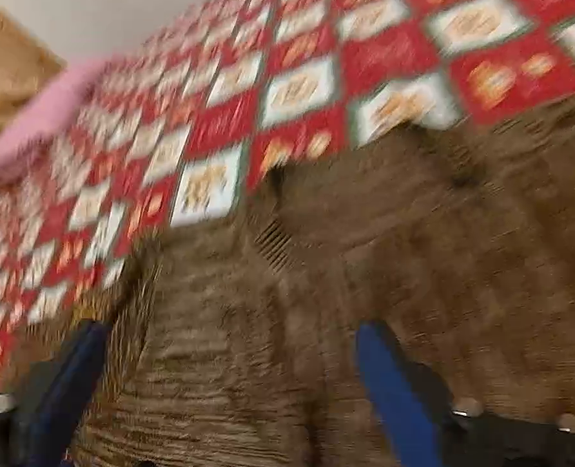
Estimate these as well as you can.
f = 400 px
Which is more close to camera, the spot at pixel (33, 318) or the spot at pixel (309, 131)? the spot at pixel (309, 131)
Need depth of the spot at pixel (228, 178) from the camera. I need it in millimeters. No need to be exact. about 352 millimetres
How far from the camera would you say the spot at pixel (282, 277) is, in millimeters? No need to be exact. about 229 millimetres
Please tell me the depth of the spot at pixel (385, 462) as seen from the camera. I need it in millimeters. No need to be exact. about 134 millimetres
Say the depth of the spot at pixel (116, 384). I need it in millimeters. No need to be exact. about 258 millimetres
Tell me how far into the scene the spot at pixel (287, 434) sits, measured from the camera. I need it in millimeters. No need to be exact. about 160 millimetres
